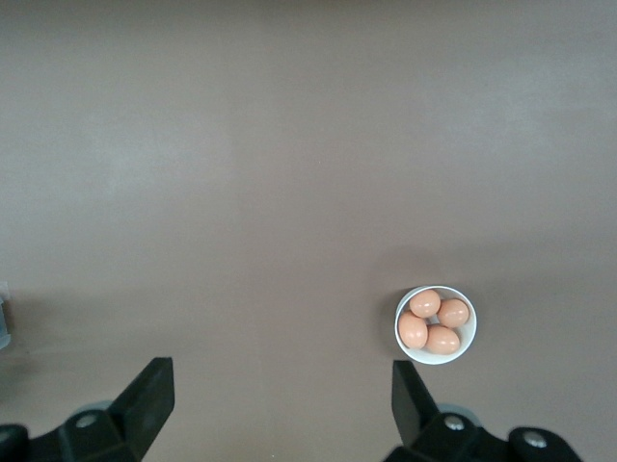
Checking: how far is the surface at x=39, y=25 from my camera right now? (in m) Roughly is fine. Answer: 0.53 m
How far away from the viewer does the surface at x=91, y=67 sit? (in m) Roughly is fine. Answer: 0.54 m
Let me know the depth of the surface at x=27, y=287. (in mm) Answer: 578 mm
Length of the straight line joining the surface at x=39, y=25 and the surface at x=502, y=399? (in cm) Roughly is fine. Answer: 90 cm
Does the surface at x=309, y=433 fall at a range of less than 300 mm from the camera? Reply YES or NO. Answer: NO
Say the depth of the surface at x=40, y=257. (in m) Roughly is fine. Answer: 0.57 m
